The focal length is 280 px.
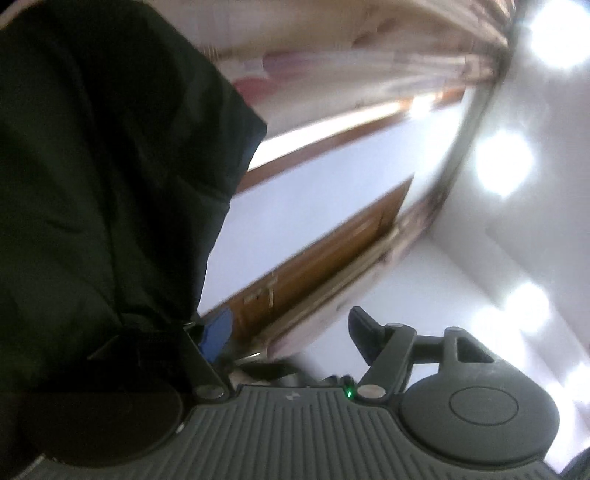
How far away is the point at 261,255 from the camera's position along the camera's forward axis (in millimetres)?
992

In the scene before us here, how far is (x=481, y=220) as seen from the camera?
2.141 meters

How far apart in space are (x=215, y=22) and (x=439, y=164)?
205.1 cm

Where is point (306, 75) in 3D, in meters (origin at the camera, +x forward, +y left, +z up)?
(0.464, -0.021, 0.342)

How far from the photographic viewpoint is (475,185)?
204.9 cm

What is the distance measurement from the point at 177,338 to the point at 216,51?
16.90 inches

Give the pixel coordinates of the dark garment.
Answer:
(103, 166)

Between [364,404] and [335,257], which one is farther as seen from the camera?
[335,257]

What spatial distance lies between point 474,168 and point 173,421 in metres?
2.622

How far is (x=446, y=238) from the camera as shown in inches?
99.59

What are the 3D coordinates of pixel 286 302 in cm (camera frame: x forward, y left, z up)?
(149.7, 5.5, -30.3)

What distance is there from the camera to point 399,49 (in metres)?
0.553

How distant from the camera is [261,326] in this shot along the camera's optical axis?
4.792 ft

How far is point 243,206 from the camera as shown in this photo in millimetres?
740

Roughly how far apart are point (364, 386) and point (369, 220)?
5.188ft

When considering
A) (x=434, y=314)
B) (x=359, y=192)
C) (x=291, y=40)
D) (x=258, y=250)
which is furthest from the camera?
(x=434, y=314)

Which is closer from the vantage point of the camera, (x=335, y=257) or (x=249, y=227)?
(x=249, y=227)

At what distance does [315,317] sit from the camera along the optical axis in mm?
1598
